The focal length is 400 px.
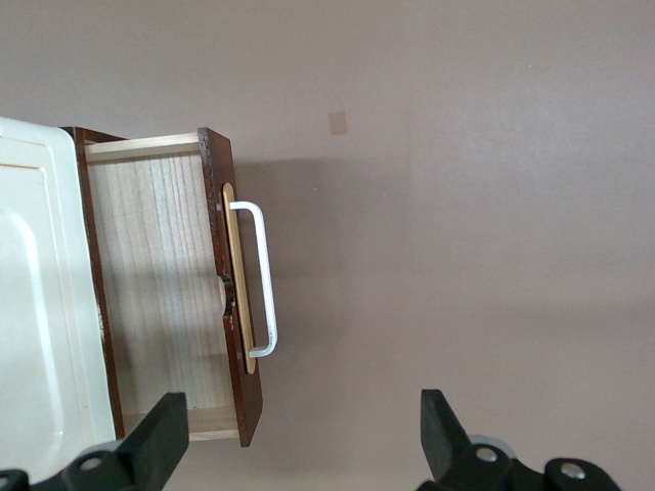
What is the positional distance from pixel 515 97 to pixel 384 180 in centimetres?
19.9

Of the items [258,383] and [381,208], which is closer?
[258,383]

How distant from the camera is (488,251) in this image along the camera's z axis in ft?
1.795

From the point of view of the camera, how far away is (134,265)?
0.445 m

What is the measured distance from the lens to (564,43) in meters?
0.502

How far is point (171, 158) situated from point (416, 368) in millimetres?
430

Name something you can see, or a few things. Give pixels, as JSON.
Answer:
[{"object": "white bar handle", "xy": [264, 277]}]

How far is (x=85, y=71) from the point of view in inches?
21.58

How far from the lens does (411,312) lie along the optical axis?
22.32 inches

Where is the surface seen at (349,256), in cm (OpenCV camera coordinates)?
(2.7, 0.7, 56.1)

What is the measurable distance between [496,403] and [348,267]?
297 millimetres

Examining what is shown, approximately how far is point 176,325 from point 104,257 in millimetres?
109

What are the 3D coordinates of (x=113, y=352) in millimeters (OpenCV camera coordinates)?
(-222, 104, 403)

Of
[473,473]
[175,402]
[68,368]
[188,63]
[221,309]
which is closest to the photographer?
[473,473]

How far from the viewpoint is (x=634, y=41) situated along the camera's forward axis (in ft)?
1.631

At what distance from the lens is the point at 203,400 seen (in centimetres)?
46.6

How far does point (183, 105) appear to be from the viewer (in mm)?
546

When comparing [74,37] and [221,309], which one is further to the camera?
[74,37]
